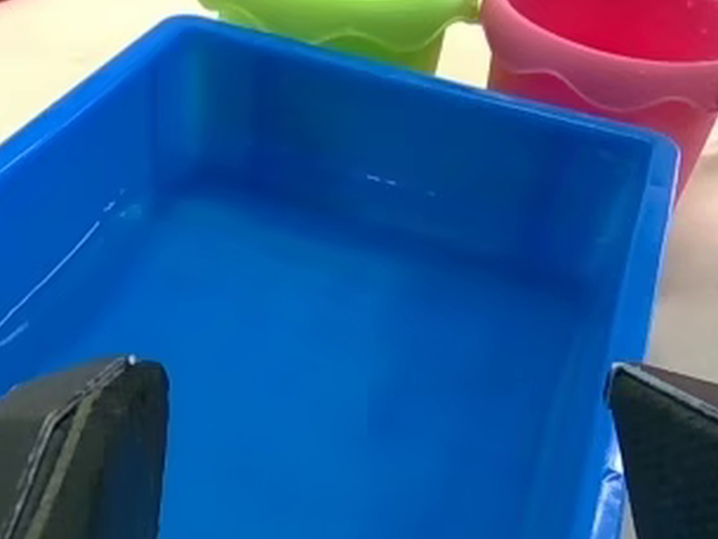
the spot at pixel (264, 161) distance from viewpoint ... 0.368 m
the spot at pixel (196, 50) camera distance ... 0.353 m
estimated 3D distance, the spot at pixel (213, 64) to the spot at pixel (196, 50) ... 0.008 m
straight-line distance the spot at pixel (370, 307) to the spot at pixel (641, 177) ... 0.103 m
